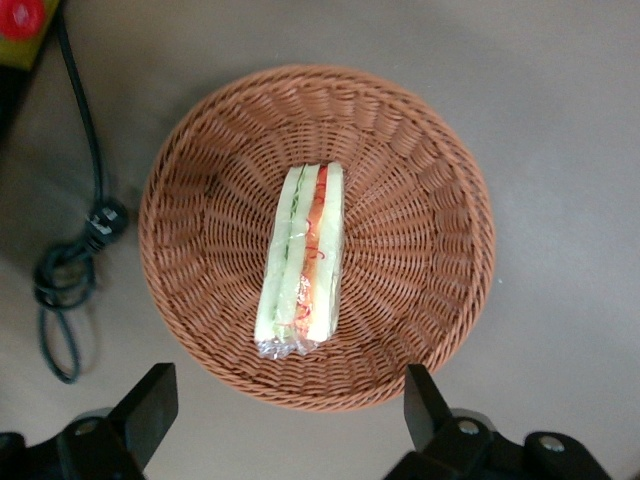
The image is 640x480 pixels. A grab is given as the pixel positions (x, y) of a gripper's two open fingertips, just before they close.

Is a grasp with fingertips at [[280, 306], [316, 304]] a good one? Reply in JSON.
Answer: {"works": false, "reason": "too_narrow"}

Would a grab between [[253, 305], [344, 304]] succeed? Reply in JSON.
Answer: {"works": true}

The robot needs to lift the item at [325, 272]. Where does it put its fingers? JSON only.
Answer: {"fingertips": [[242, 273], [359, 274]]}

